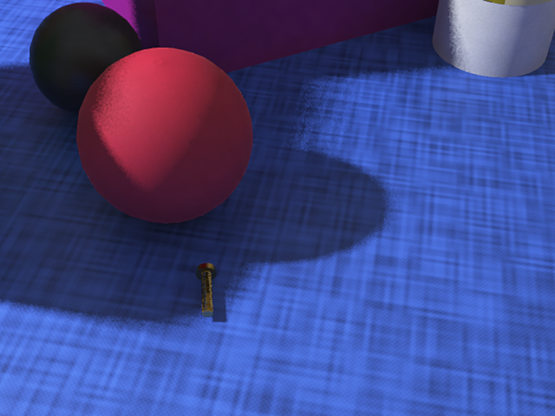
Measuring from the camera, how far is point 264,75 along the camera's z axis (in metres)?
0.382

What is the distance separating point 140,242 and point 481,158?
15.4cm

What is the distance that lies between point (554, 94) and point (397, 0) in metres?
0.097

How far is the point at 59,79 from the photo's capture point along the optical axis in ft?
1.060

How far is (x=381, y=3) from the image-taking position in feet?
1.320

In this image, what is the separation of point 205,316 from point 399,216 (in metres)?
0.093

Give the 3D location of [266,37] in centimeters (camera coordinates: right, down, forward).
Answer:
(-0.5, -8.6, 38.1)

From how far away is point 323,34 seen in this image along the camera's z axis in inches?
15.63

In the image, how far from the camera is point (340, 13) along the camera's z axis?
1.291 feet

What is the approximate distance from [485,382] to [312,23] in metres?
0.211

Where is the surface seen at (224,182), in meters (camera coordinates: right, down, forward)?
(-0.019, -0.009, 0.277)

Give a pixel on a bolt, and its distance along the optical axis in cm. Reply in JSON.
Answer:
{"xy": [206, 287], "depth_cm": 27.4}

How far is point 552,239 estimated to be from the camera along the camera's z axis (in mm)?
301

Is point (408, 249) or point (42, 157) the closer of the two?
point (408, 249)

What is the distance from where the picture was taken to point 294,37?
1.277 ft

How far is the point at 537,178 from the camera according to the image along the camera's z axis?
1.074ft

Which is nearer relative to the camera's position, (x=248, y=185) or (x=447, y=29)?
(x=248, y=185)

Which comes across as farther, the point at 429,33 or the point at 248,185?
the point at 429,33
